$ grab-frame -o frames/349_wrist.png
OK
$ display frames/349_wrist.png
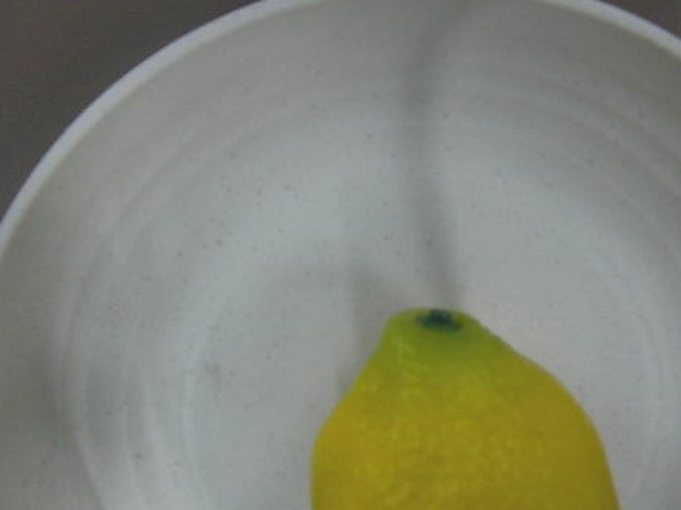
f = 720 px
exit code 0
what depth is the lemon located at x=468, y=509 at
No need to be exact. 11 cm
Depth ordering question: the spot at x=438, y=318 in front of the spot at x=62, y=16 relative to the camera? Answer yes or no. yes
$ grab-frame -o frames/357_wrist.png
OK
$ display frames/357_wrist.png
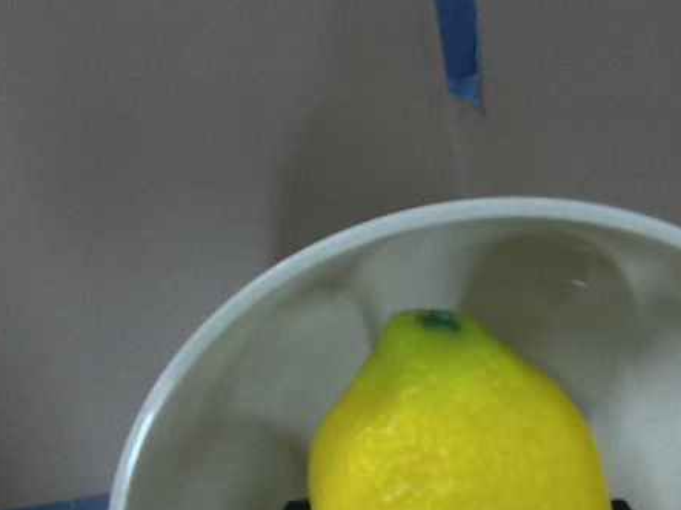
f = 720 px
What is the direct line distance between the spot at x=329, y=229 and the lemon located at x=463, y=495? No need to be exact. 9 cm
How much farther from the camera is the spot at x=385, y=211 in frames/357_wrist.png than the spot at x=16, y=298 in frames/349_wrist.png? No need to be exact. 4 cm
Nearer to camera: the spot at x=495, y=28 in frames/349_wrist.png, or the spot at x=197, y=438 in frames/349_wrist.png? the spot at x=495, y=28 in frames/349_wrist.png
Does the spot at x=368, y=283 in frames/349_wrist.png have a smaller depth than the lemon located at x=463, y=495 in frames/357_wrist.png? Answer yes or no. no
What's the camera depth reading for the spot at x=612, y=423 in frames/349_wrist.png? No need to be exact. 17 cm
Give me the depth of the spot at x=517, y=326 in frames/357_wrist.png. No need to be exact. 19 cm
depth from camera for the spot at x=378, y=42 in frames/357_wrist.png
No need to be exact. 18 cm
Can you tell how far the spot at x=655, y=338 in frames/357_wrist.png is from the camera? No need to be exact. 19 cm
